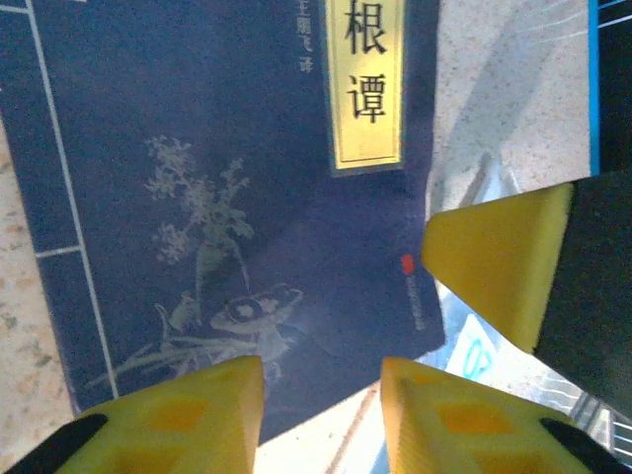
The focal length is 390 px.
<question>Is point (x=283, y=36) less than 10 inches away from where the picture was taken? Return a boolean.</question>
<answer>true</answer>
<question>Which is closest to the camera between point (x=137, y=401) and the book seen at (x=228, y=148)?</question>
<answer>point (x=137, y=401)</answer>
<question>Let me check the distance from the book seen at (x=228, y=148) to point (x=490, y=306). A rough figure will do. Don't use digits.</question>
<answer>three inches</answer>
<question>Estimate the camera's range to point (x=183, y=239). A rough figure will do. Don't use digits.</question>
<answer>four inches</answer>
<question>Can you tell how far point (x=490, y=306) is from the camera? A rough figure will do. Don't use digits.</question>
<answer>three inches</answer>
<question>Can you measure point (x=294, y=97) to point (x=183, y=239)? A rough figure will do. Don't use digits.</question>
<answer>two inches</answer>
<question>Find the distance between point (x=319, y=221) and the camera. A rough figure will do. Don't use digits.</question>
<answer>five inches</answer>
